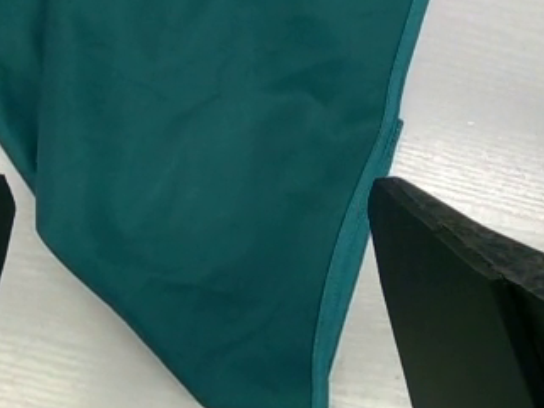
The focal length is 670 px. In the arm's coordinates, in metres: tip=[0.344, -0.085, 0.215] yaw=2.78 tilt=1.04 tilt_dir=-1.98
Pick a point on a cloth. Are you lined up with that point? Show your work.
Cloth: pixel (173, 19)
Spot straight below the gripper: (179, 204)
Error right in the picture ~ -0.004 m
Error up in the picture ~ 0.097 m
Picture right, in the arm's axes = (cos(yaw), sin(yaw)) = (cos(2.78), sin(2.78)) = (-0.935, 0.354)
Picture up, in the arm's axes = (-sin(yaw), cos(yaw)) = (-0.354, -0.935)
Move = error right * picture right + error up * picture up = -0.004 * (-0.935, 0.354) + 0.097 * (-0.354, -0.935) = (-0.031, -0.092) m
New position = tip + move = (0.344, -0.085) + (-0.031, -0.092) = (0.313, -0.177) m
Distance to move = sqrt((-0.031)**2 + (-0.092)**2) = 0.097 m
Lined up (within 0.02 m)? 0.097 >= 0.02, so no
